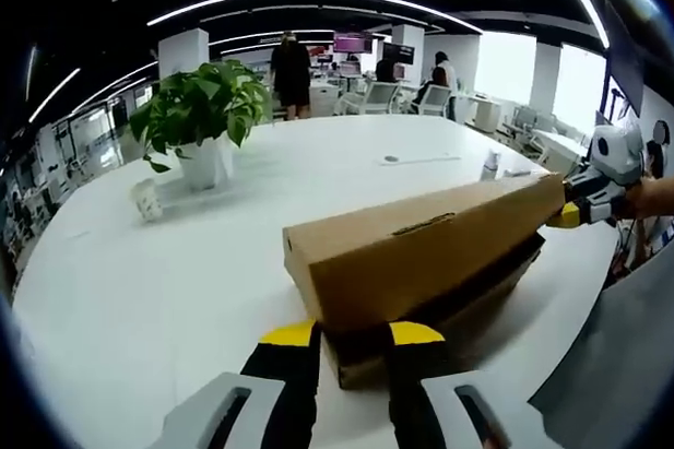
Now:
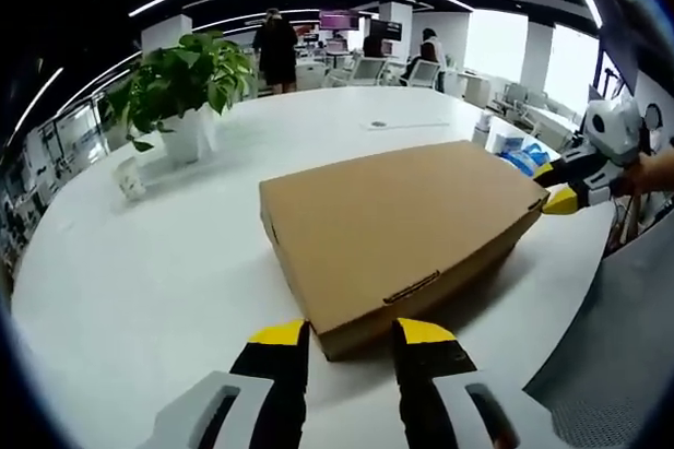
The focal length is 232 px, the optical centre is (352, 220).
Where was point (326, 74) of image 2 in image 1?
[339, 97]
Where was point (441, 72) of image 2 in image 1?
[452, 97]
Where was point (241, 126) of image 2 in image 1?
[258, 154]
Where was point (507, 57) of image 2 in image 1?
[516, 80]
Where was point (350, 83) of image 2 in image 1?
[362, 108]
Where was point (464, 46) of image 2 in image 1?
[475, 69]
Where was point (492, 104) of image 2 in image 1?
[501, 128]
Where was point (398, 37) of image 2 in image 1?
[410, 61]
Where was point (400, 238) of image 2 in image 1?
hidden
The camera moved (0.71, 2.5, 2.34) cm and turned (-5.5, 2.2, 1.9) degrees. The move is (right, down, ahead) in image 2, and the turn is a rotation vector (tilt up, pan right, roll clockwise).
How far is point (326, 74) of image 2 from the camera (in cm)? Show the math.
Same point in image 1: (339, 97)
Lens distortion: too large to triangulate
Depth by eye ≈ 274.6 cm
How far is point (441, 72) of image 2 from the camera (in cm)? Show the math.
Same point in image 1: (452, 97)
Lens distortion: too large to triangulate
Depth by eye ≈ 297.4 cm
